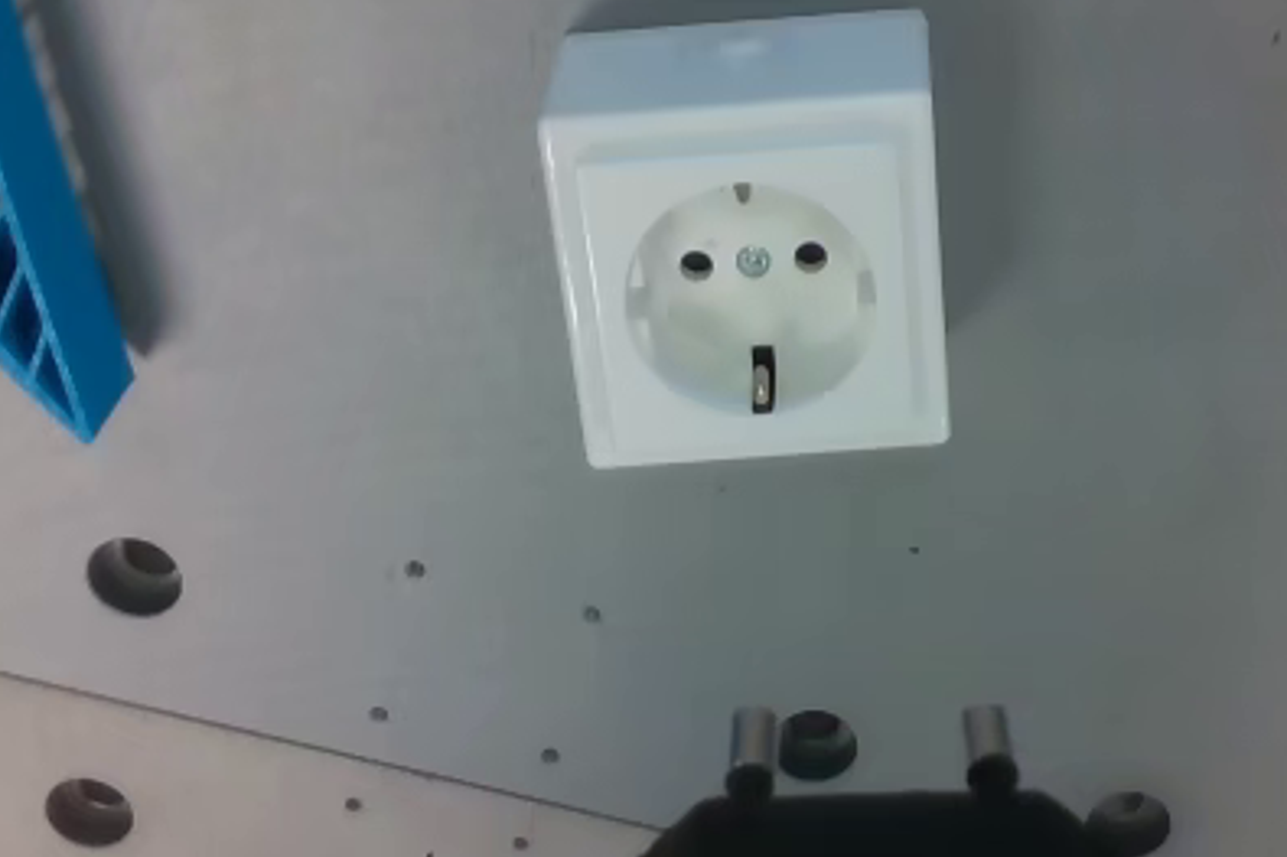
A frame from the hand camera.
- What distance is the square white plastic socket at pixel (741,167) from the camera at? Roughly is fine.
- 12 in
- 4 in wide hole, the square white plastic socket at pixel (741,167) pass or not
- Yes
